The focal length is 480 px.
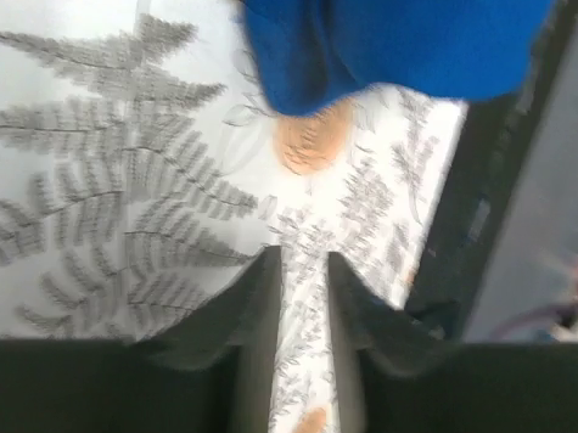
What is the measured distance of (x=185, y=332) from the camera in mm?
84

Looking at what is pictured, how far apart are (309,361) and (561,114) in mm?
290

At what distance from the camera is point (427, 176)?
250mm

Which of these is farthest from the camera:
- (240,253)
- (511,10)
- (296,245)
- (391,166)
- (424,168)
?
(424,168)

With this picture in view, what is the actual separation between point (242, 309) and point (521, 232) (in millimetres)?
376

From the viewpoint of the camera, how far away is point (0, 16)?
0.325ft

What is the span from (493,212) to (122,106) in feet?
0.943

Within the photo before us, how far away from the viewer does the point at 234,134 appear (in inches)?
5.99

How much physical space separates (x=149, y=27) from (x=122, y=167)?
37mm

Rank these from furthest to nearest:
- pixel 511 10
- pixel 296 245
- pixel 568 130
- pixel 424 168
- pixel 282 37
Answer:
1. pixel 568 130
2. pixel 424 168
3. pixel 296 245
4. pixel 282 37
5. pixel 511 10

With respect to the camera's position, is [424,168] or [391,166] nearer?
[391,166]

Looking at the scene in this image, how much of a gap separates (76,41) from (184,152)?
43 mm

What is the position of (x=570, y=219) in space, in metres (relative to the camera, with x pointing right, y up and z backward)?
(0.317, -0.004, -0.523)

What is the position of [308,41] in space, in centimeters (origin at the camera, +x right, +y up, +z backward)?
(0.6, 5.3, -14.3)

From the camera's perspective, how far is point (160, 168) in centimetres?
13.9

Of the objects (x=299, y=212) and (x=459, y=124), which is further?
(x=459, y=124)

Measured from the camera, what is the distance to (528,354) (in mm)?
33

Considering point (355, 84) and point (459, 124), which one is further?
point (459, 124)

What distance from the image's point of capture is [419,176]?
0.244 m

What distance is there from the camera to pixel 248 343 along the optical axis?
0.078 metres

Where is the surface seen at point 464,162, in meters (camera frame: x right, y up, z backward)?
(0.103, 0.032, -0.277)

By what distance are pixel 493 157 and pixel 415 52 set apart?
0.204 metres

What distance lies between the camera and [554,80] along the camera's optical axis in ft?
1.082
